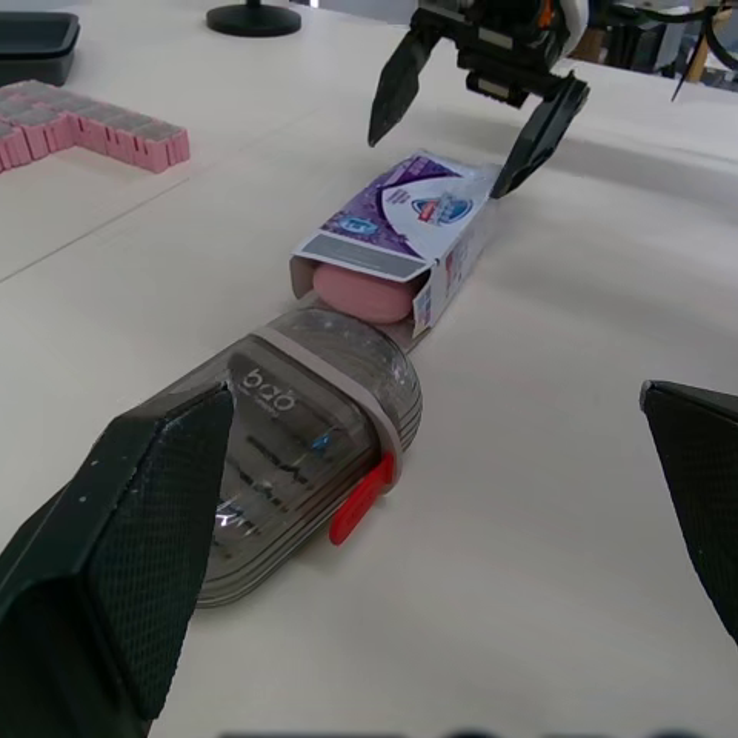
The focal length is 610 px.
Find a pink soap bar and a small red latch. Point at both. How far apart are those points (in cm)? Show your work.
Pink soap bar: at (378, 300), depth ≈ 26.8 cm
Small red latch: at (372, 485), depth ≈ 19.6 cm
Gap across the image ≈ 6.8 cm
Depth gap = 26.8 - 19.6 = 7.2 cm
Straight-line distance = √(gap across the image² + depth gap²) = √(6.8² + 7.2²) = 9.9 cm
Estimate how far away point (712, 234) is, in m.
0.39
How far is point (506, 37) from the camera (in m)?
0.33
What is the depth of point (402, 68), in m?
0.35
